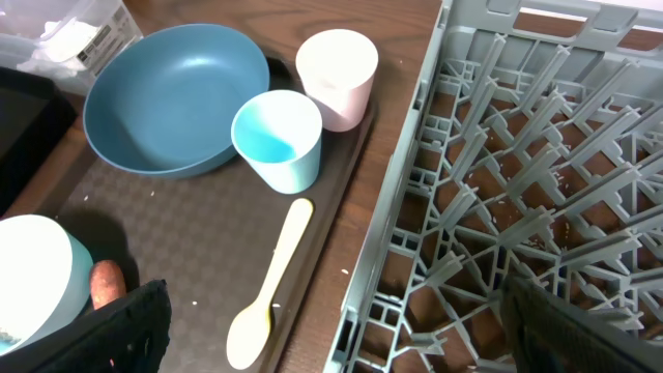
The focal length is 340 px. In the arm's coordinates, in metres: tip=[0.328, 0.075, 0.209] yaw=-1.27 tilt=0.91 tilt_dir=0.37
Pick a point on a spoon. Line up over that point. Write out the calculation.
Spoon: pixel (252, 322)
Going straight down, the gripper lands at: (344, 335)
Error right in the picture ≈ -0.083 m
Error up in the picture ≈ 0.014 m
Picture right, in the arm's axes = (cos(yaw), sin(yaw)) = (cos(-1.27), sin(-1.27)) = (0.296, -0.955)
Picture up, in the arm's axes = (-sin(yaw), cos(yaw)) = (0.955, 0.296)
Move = error right · picture right + error up · picture up = -0.083 · (0.296, -0.955) + 0.014 · (0.955, 0.296) = (-0.011, 0.083) m
Goal = tip + move = (0.328, 0.075) + (-0.011, 0.083) = (0.317, 0.158) m
Length of the move = √((-0.011)² + 0.083²) = 0.084 m
Lined up before the move (within 0.02 m)? 0.084 ≥ 0.02, so no
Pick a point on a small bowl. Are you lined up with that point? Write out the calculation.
Small bowl: pixel (171, 91)
Going straight down, the gripper lands at: (344, 335)
Error right in the picture ≈ -0.212 m
Error up in the picture ≈ 0.277 m
Picture right, in the arm's axes = (cos(yaw), sin(yaw)) = (cos(-1.27), sin(-1.27)) = (0.296, -0.955)
Picture up, in the arm's axes = (-sin(yaw), cos(yaw)) = (0.955, 0.296)
Move = error right · picture right + error up · picture up = -0.212 · (0.296, -0.955) + 0.277 · (0.955, 0.296) = (0.202, 0.284) m
Goal = tip + move = (0.328, 0.075) + (0.202, 0.284) = (0.530, 0.359) m
Length of the move = √(0.202² + 0.284²) = 0.349 m
Lined up (within 0.02 m)? 0.349 ≥ 0.02, so no
